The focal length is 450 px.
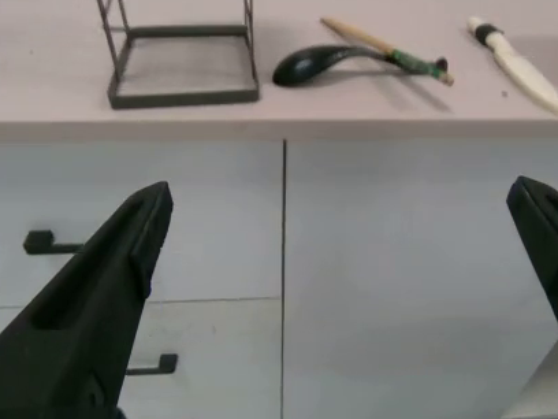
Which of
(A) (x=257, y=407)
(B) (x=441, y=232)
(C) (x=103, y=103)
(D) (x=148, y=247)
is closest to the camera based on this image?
(D) (x=148, y=247)

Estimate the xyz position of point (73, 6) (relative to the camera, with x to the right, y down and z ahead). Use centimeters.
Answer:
(-23.9, -23.7, 54.1)

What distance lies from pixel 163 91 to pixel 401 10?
14.01 inches

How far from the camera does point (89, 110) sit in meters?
0.346

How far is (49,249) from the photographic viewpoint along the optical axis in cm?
41.5

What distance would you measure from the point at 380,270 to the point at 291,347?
0.557 feet

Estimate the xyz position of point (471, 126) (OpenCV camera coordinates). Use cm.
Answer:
(15.1, -6.5, 34.0)

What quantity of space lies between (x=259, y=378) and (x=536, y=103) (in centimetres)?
47.5

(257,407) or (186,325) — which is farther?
(257,407)

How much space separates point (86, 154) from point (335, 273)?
10.35 inches

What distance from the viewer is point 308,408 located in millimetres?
679

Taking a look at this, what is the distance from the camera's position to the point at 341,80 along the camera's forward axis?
0.384m

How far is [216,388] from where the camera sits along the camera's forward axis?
0.620 m

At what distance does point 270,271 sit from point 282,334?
0.392ft

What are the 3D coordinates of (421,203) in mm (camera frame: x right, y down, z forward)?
(134, -6, 410)

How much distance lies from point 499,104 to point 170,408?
0.587 meters

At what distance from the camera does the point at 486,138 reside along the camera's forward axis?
1.189ft

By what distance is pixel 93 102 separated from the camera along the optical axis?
356 millimetres

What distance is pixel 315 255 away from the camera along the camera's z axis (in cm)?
45.1

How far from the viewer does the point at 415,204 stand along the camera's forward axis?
41.1cm

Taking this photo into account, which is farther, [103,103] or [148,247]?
[103,103]

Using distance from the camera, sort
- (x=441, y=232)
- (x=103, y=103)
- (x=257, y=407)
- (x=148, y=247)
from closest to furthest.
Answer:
(x=148, y=247) < (x=103, y=103) < (x=441, y=232) < (x=257, y=407)

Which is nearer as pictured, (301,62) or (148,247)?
(148,247)
